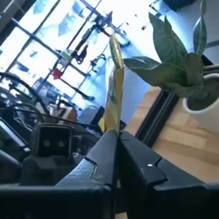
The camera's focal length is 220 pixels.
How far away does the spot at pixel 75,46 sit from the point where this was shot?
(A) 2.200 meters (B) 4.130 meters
(B)
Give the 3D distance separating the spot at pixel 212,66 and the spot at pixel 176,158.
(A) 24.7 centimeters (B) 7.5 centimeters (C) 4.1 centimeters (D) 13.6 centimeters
(A)
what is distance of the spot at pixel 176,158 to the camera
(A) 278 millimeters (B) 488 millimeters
(B)
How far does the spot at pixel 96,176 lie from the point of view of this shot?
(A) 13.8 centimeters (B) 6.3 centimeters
(B)
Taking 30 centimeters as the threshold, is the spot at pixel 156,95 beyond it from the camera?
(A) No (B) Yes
(B)
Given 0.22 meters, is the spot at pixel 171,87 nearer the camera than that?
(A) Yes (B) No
(B)
